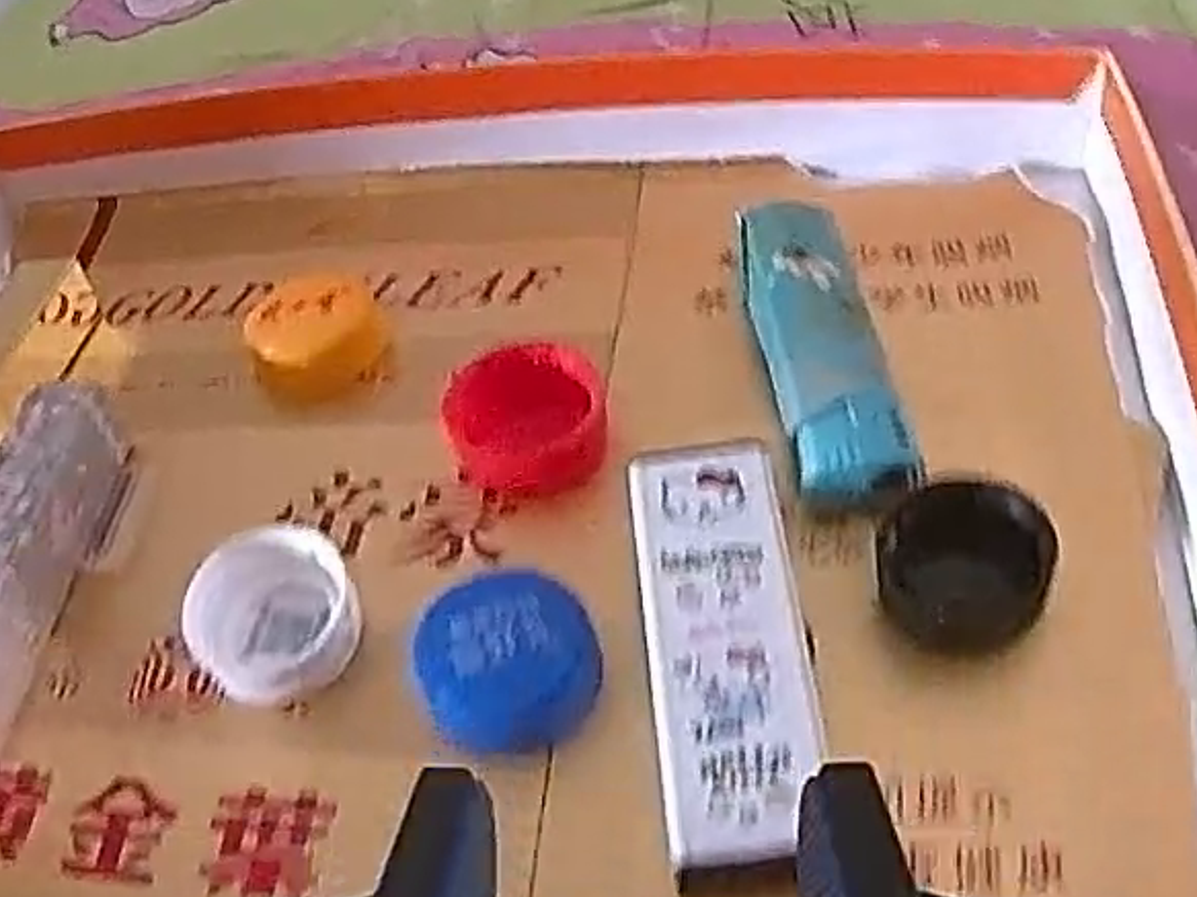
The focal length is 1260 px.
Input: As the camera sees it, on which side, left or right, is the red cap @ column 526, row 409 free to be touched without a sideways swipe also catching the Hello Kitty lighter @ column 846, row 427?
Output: Left.
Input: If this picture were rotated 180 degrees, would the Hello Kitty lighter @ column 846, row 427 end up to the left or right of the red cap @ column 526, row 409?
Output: Left.
